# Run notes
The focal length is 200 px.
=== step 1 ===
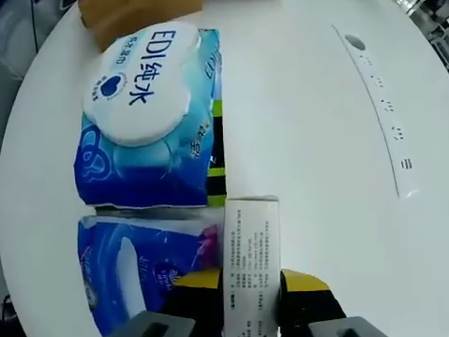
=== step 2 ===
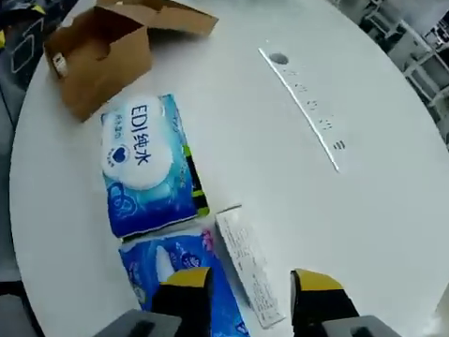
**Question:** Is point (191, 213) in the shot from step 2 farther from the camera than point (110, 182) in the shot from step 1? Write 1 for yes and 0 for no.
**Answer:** 1

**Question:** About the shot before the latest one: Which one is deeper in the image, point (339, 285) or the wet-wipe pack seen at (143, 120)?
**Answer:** point (339, 285)

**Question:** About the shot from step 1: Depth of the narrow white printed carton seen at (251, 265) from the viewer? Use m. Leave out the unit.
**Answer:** 0.085

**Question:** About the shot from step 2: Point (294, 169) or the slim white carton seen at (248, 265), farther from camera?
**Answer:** point (294, 169)

